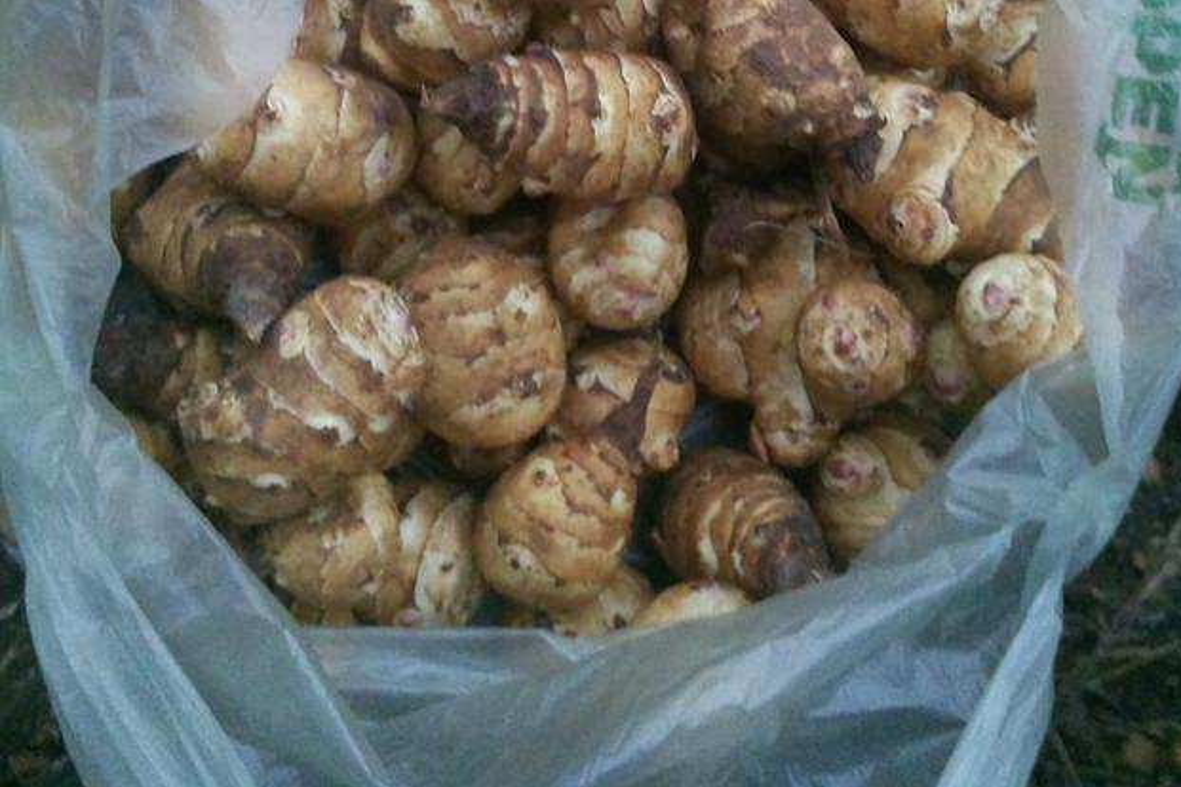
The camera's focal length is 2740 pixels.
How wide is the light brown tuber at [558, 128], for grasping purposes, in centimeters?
3.5 centimeters.

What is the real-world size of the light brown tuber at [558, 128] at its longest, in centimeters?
6.7 centimeters.

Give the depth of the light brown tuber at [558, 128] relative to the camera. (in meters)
0.668 meters.

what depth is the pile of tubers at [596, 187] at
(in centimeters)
67.9 centimeters.

